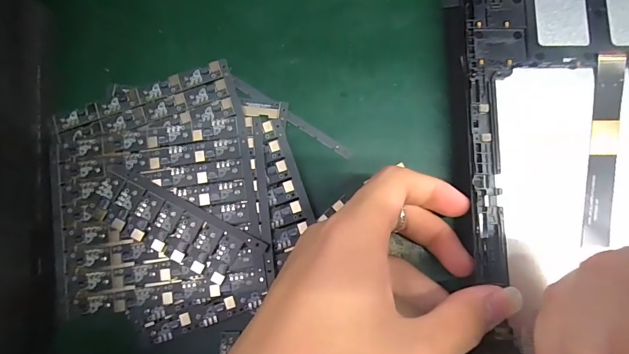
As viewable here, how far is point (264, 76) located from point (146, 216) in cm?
10.6

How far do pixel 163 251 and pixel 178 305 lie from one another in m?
0.030

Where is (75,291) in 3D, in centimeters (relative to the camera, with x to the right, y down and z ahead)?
(-12.8, 6.1, 19.3)

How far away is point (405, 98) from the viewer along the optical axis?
216mm

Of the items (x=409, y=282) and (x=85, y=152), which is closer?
(x=409, y=282)

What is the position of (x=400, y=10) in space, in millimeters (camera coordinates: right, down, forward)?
(54, -104, 227)

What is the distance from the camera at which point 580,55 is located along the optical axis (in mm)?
190

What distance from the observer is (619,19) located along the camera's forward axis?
19.4cm

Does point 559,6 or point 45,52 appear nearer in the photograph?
point 559,6

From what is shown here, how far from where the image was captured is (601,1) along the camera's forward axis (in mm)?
196

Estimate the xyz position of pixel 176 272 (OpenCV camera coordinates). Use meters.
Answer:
(-0.073, 0.051, 0.192)

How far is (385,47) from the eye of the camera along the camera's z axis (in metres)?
0.223

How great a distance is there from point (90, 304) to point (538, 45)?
0.276m

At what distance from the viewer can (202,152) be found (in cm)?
20.3

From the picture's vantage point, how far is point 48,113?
0.708 feet

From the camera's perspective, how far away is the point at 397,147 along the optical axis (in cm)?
21.0

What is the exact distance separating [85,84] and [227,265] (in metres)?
0.142

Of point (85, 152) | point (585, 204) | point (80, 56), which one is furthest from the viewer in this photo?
point (80, 56)

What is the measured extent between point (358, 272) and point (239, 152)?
0.102 metres

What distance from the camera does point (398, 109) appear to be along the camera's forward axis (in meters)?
0.215

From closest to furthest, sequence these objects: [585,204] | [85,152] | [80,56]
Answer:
[585,204] → [85,152] → [80,56]

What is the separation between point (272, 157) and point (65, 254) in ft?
0.402

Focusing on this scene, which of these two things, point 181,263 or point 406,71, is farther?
point 406,71
